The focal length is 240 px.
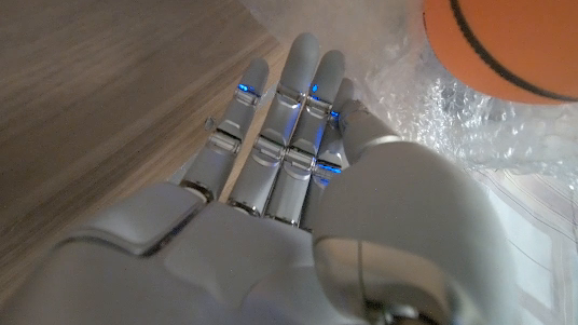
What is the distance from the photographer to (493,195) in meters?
0.505

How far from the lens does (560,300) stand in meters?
0.433

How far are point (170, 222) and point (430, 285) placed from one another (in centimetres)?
6.3

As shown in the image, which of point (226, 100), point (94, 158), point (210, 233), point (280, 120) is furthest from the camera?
point (226, 100)

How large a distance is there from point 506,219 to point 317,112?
58.8 centimetres

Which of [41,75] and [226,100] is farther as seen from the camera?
[226,100]

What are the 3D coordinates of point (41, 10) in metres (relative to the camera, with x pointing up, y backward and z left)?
(0.070, -0.120, 0.123)

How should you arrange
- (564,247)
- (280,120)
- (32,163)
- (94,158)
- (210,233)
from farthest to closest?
(564,247)
(94,158)
(32,163)
(280,120)
(210,233)

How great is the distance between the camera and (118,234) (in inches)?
2.21

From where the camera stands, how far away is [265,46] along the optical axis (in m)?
0.280

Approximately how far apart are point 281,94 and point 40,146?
0.499 ft

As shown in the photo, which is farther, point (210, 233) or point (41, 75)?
point (41, 75)

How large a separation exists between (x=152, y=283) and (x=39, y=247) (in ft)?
0.649

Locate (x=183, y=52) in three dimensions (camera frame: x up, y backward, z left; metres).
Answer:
(0.082, -0.195, 0.085)

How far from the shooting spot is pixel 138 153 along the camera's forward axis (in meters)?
0.206

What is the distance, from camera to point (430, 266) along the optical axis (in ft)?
0.159

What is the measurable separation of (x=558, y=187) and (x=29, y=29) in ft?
2.905

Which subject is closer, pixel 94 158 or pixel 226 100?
pixel 94 158

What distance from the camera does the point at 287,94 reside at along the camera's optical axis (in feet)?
0.382

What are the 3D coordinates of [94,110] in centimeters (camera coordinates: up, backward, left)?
(3.2, -16.1, 13.0)

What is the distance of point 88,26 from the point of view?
138 mm

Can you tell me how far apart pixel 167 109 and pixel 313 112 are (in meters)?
0.149

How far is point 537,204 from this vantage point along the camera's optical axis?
0.531m
